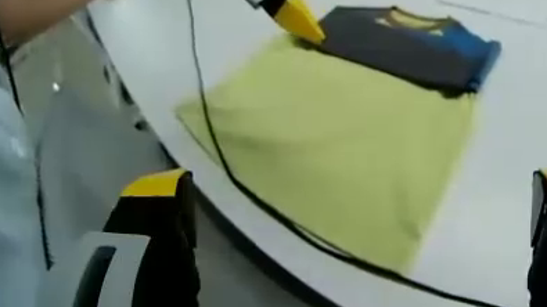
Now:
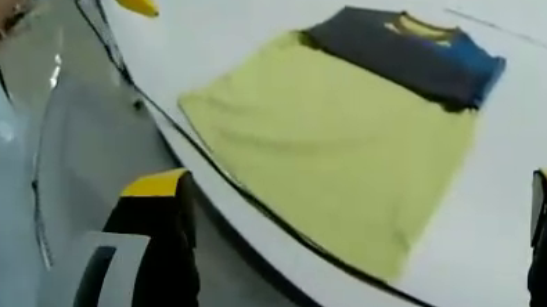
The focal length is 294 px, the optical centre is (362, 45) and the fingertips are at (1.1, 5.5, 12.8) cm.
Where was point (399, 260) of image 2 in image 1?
[410, 249]
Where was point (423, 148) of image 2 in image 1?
[423, 136]
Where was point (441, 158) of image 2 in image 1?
[442, 144]
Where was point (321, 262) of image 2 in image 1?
[329, 258]
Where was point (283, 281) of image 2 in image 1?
[292, 280]
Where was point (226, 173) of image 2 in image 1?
[228, 177]
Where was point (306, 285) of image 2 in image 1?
[316, 282]
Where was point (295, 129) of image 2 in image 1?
[294, 128]
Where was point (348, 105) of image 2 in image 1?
[345, 101]
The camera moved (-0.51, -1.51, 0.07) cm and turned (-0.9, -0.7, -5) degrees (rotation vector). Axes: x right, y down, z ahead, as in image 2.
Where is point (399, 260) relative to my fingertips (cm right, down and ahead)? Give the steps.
Match in image 1: (410, 249)
Lens distortion: too large to triangulate
Depth by eye ≈ 21.2 cm
Right of the camera ≈ 3.3 cm
Down from the camera ≈ 19.5 cm
Offset = (right, down, depth) − fingertips = (3.3, 19.5, 21.2) − (1.1, 5.5, 12.8) = (2.2, 14.0, 8.4) cm
Between the fingers? no
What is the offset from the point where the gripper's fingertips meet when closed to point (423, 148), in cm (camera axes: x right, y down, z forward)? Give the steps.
Match in image 1: (423, 136)
Lens distortion: too large to triangulate
Depth by eye ≈ 32.4 cm
Right of the camera ≈ 7.1 cm
Down from the camera ≈ 12.0 cm
Offset = (right, down, depth) − fingertips = (7.1, 12.0, 32.4) − (1.1, 5.5, 12.8) = (6.0, 6.5, 19.6) cm
Between the fingers? no
